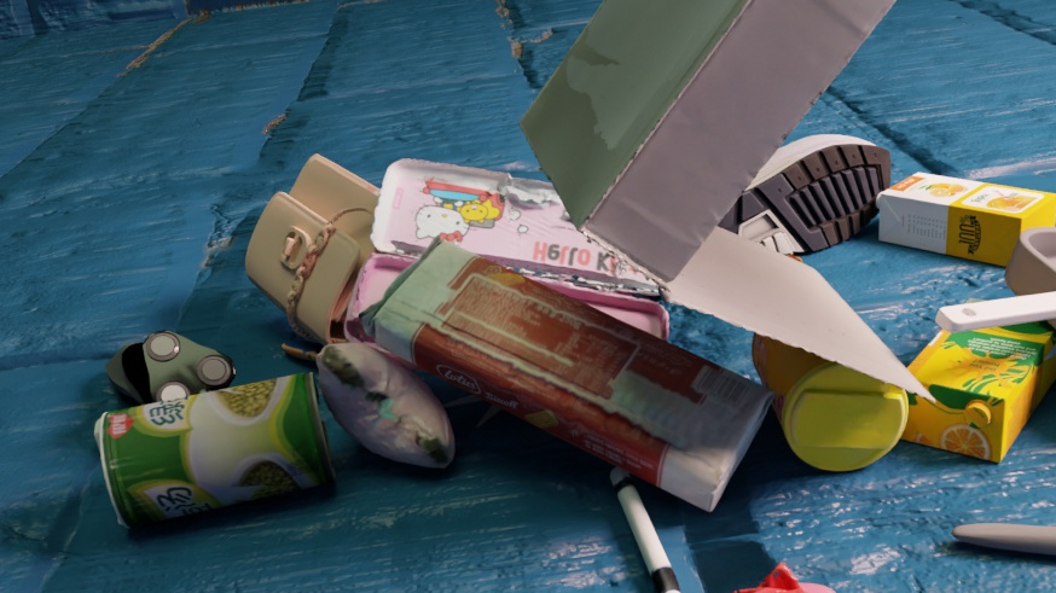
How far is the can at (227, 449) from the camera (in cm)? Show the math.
Endpoints: (103, 473), (325, 428)
True size ≈ 12.9 cm
Apparent size = √((325 - 103)² + (473 - 428)²) = 227 px
Focal length ≈ 1110 px
Distance = focal length · true size / apparent size = 1110 · 12.9 / 227 = 63.1 cm
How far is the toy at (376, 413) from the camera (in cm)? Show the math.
Endpoints: (321, 349), (449, 464)
True size ≈ 10.3 cm
Apparent size = √((449 - 321)² + (464 - 349)²) = 172 px
Distance = focal length · true size / apparent size = 1110 · 10.3 / 172 = 66.5 cm
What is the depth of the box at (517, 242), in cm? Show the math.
Endpoints: (344, 317), (669, 315)
True size ≈ 20.9 cm
Apparent size = √((669 - 344)² + (317 - 315)²) = 325 px
Distance = focal length · true size / apparent size = 1110 · 20.9 / 325 = 71.4 cm
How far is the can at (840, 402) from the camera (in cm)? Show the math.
Endpoints: (752, 358), (908, 419)
True size ≈ 9.6 cm
Apparent size = √((908 - 752)² + (419 - 358)²) = 168 px
Distance = focal length · true size / apparent size = 1110 · 9.6 / 168 = 63.4 cm
